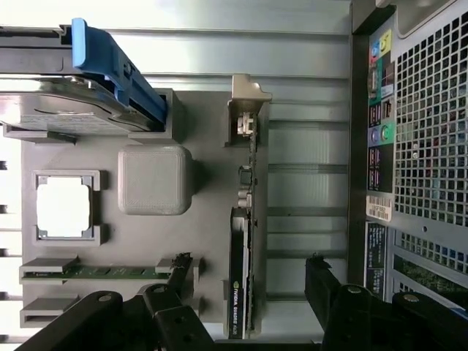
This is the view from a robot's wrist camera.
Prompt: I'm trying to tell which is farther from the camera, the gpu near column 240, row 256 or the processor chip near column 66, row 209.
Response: processor chip

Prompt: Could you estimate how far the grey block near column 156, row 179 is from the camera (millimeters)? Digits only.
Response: 115

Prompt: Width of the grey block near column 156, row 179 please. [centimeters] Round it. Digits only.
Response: 3

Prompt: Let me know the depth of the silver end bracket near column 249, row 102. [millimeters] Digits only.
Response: 143

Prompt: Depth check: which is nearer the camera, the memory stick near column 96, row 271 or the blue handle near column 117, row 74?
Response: blue handle

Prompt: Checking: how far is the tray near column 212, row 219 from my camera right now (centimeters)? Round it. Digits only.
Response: 26

